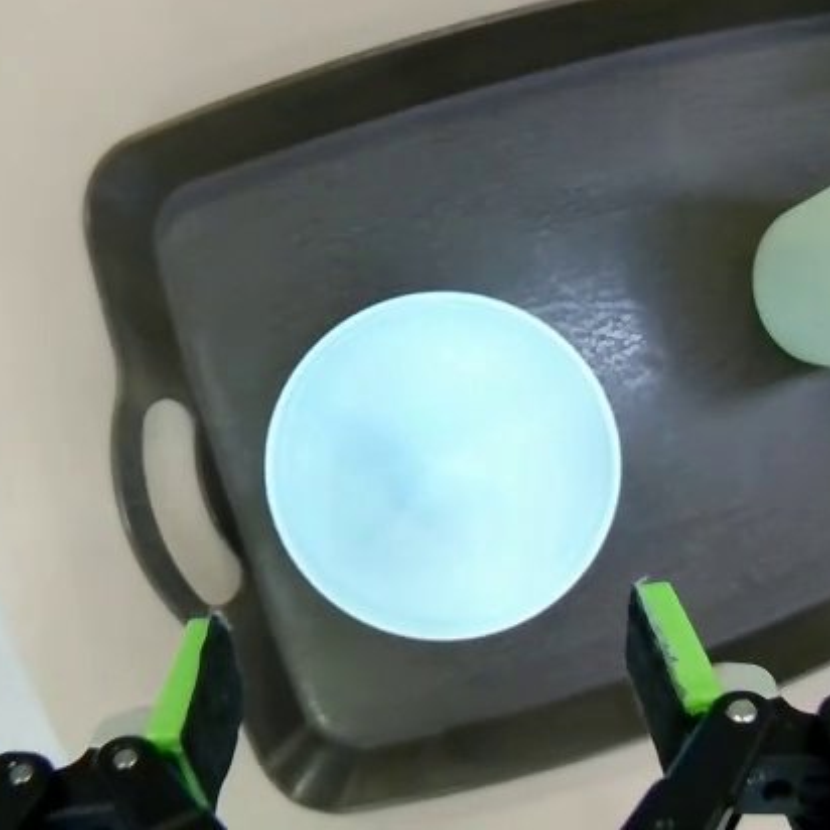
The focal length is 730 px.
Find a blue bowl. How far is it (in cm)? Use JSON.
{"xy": [442, 464], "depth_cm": 24.9}
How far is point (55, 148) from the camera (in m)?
0.279
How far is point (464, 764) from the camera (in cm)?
28.5
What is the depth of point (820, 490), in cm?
29.1
